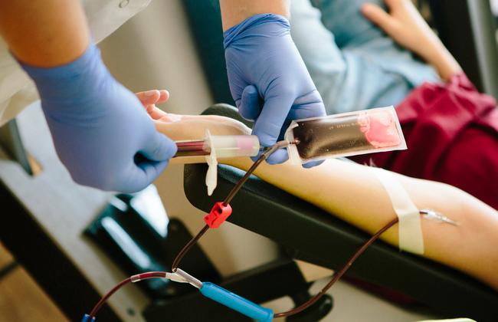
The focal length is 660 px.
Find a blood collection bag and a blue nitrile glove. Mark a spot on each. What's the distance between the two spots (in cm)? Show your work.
Blood collection bag: pixel (345, 134), depth: about 67.7 cm
Blue nitrile glove: pixel (100, 126), depth: about 60.1 cm
Offset in the image plane: about 23.5 cm
Depth offset = 67.7 - 60.1 = 7.6 cm
Distance = sqrt(offset in the image plane^2 + depth offset^2) = sqrt(23.5^2 + 7.6^2) = 24.7 cm
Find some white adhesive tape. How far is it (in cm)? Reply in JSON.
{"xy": [403, 212], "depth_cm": 72.7}
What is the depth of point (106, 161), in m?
0.606
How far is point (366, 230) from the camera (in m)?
0.731
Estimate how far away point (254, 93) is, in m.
0.733
